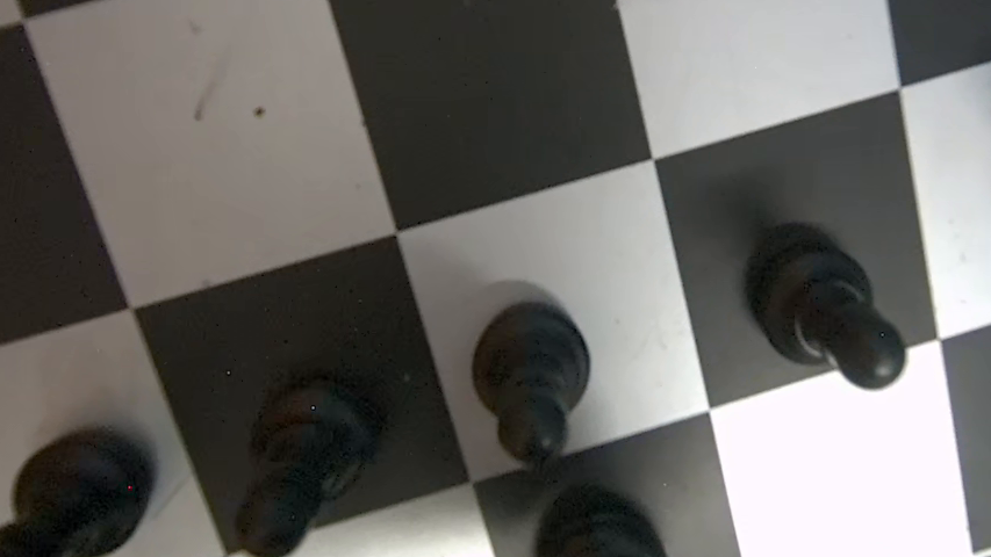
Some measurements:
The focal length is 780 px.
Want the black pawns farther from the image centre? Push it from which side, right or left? left
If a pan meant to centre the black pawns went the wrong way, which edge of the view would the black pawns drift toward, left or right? right
